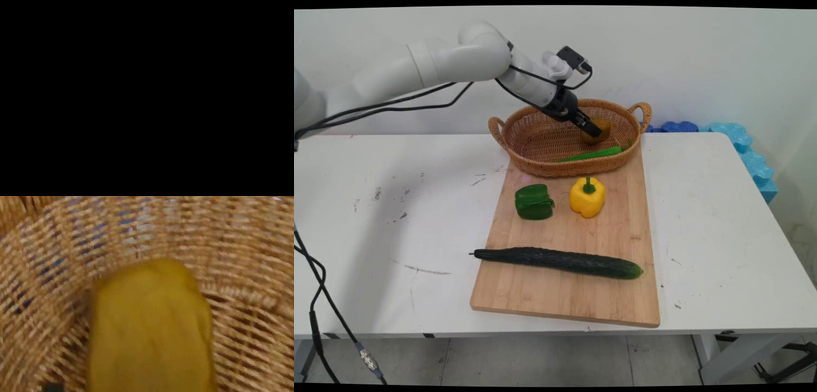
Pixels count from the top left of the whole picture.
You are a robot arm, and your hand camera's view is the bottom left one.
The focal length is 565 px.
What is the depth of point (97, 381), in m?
0.217
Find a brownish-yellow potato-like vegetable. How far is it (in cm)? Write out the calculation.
Location: (153, 366)
Endpoints: (86, 378), (214, 365)
Span in pixels = √((214 - 86)² + (378 - 365)²) = 129 px
True span ≈ 4.9 cm
Depth = focal length · true span / span in pixels = 565 · 4.9 / 129 = 21.5 cm
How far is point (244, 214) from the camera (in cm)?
26.9
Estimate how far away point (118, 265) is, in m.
0.281
